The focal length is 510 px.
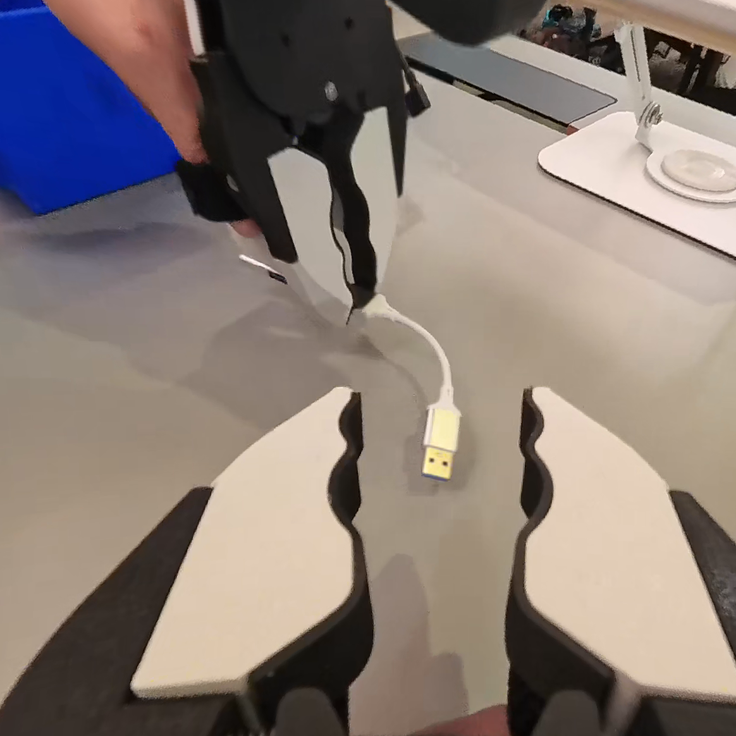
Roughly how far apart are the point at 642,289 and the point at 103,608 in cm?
32.7

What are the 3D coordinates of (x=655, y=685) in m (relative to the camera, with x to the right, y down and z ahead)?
(0.035, 0.038, 0.052)

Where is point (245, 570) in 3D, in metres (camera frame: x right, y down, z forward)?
(-0.017, 0.031, 0.076)

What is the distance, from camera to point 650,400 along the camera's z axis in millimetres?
245

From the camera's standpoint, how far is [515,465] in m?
0.222

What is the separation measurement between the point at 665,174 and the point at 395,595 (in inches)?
15.43

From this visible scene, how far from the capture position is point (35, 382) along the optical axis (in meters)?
0.272

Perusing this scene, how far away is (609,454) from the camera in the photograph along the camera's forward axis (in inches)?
3.64

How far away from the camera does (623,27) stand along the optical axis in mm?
346

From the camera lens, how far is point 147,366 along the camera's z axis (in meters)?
0.277

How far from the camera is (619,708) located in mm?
54

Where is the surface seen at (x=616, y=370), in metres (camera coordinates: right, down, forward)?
(0.138, 0.004, 0.261)

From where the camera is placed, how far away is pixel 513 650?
69 millimetres

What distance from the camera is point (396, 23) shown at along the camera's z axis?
65.1cm
